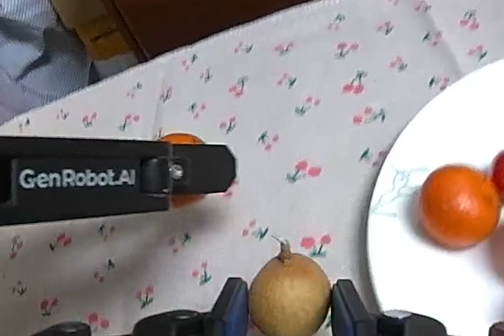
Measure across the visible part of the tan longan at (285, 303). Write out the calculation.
True size ≈ 2.5 cm
Endpoints: (265, 334), (315, 261)
Size in the image = √((315 - 265)² + (334 - 261)²) = 88 px
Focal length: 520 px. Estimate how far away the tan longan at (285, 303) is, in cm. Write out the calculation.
Distance from the camera = focal length × true size / size in the image = 520 × 2.5 / 88 = 14.8 cm
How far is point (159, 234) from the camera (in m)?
0.269
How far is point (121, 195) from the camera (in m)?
0.127
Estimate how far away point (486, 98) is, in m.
0.243
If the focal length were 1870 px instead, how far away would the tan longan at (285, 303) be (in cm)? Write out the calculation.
Distance from the camera = focal length × true size / size in the image = 1870 × 2.5 / 88 = 53.1 cm
